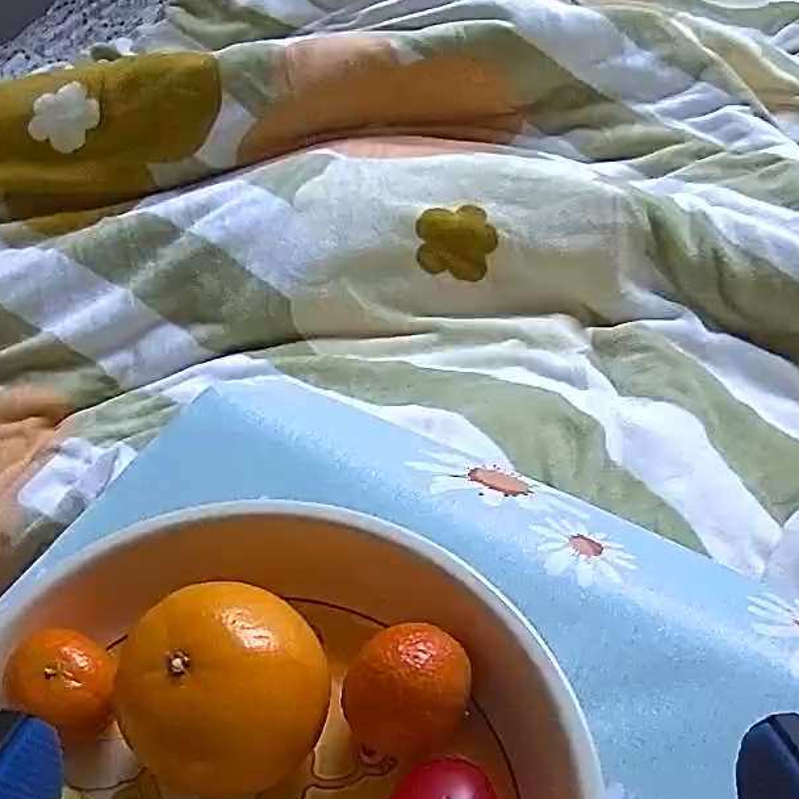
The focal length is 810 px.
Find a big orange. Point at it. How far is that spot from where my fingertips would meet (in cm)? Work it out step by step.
Where the fingertips would meet: at (399, 718), depth: about 12.9 cm
Big orange: at (222, 687), depth: about 19.0 cm
Ahead = object depth - fingertip depth = 19.0 - 12.9 = 6.1 cm
Right of the fingertips: about -4.2 cm
Down from the fingertips: about 1.0 cm
Total distance = sqrt(ahead^2 + right^2 + down^2) = sqrt(6.1^2 + (-4.2)^2 + 1.0^2) = 7.5 cm
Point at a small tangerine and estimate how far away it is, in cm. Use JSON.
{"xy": [59, 684], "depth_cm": 21.5}
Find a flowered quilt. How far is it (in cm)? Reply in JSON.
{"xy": [522, 252], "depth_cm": 59.1}
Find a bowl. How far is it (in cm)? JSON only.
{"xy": [553, 754], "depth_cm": 19.1}
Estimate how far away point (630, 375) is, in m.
0.526
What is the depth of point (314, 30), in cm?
77.7
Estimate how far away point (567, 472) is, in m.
0.446
